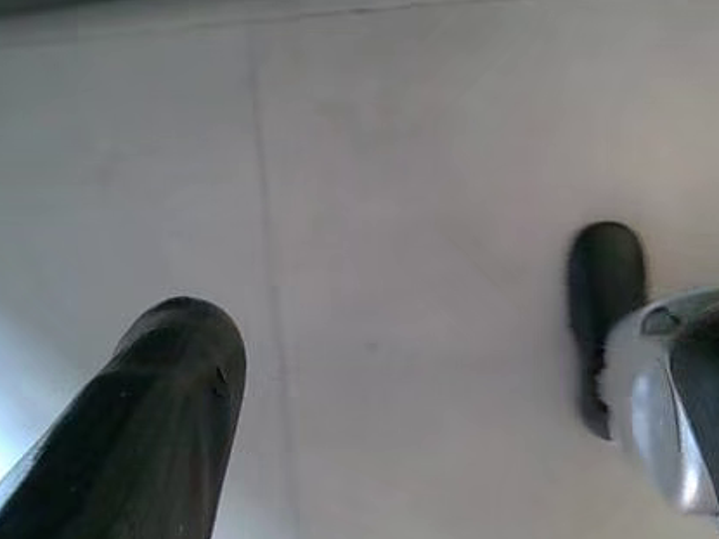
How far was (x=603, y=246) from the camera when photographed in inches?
23.51

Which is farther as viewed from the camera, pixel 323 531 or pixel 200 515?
pixel 323 531

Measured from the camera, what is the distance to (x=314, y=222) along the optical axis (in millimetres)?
662

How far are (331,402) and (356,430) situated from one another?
35mm

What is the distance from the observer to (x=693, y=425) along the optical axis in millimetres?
97

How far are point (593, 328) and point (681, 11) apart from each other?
278 millimetres

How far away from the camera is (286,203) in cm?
66.6

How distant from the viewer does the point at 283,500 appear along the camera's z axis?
27.57 inches

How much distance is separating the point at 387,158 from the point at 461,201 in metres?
0.078

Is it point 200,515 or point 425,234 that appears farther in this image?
point 425,234

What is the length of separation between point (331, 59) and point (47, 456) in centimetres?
61.0

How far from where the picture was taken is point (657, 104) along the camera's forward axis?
600mm

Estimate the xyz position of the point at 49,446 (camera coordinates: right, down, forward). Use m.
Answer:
(-0.029, 0.017, 0.067)

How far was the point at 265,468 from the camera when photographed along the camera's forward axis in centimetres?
70.1

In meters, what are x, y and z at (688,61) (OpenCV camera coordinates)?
(0.281, -0.178, 0.592)

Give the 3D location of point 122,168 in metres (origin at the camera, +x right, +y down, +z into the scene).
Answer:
(-0.226, -0.095, 0.704)

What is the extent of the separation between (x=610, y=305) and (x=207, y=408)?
0.554 meters

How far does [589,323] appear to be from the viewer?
601mm

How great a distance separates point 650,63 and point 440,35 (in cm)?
18.2

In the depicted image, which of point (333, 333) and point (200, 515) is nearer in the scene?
point (200, 515)

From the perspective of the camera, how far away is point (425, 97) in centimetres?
63.4
